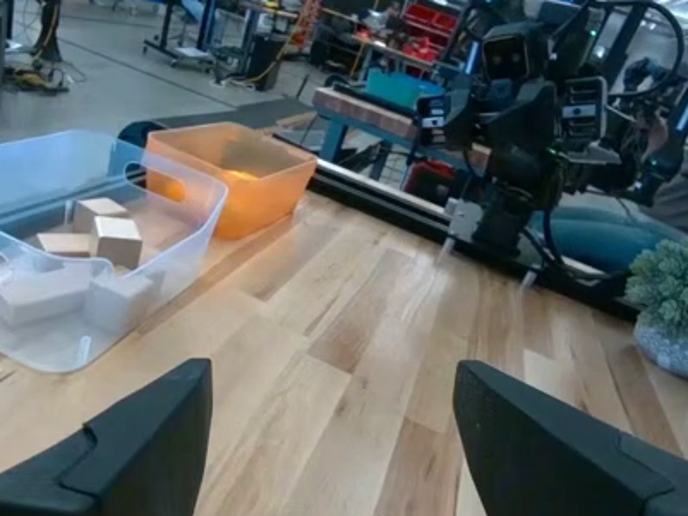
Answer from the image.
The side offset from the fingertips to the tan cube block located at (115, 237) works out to 13.1 cm to the left.
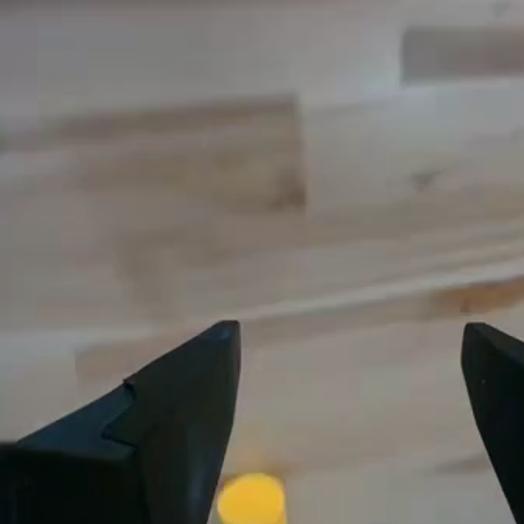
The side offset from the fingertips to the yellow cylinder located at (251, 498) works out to 3.9 cm to the left.
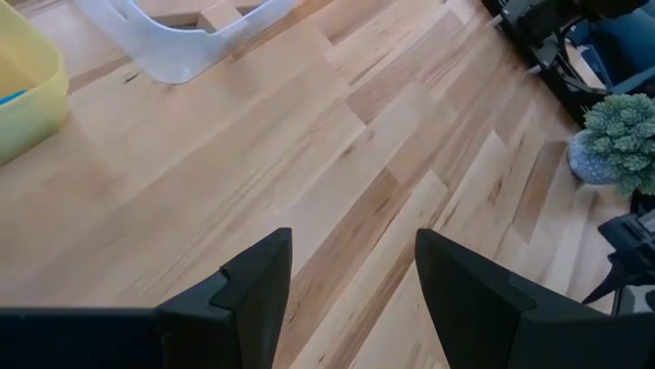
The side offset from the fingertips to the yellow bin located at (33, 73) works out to 21.7 cm to the left.
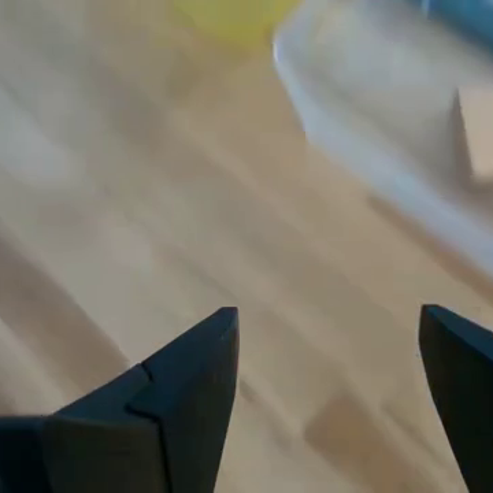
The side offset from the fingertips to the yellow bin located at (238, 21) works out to 5.1 cm to the left.
